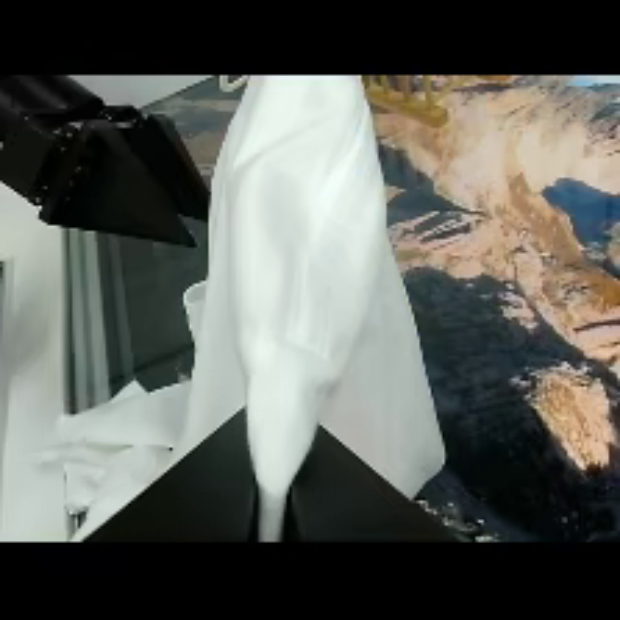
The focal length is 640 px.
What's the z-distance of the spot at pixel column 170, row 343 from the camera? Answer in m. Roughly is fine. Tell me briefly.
0.65 m, roughly.
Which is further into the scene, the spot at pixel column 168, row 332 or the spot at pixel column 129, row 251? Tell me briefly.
The spot at pixel column 129, row 251, by depth.
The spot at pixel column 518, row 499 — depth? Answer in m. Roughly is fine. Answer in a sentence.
I'd say 0.57 m.
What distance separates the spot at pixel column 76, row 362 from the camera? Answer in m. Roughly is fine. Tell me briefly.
0.66 m from the camera.
